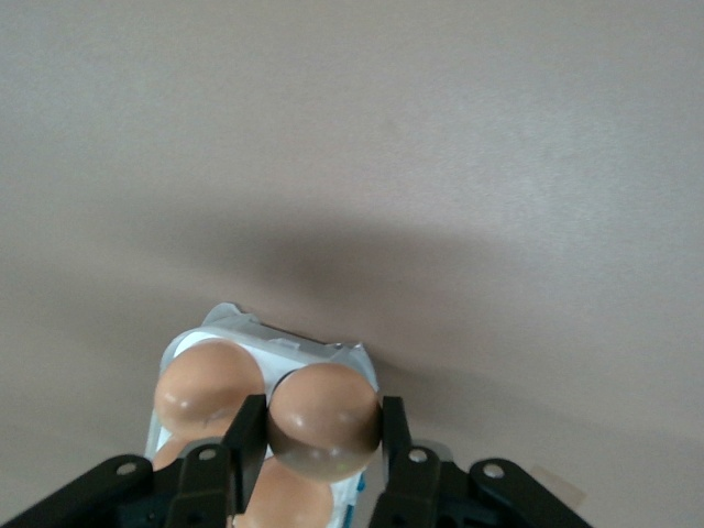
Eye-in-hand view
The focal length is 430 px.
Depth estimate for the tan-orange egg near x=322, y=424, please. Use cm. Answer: Around 13.7 centimetres.
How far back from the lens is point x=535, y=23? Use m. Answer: Approximately 0.191 metres.
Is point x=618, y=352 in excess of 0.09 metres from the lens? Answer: Yep
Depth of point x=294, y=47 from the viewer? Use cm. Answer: Its depth is about 20.9 centimetres.
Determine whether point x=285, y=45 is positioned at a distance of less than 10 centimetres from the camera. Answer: Nope
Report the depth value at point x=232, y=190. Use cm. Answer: Somewhere near 22.2 centimetres.
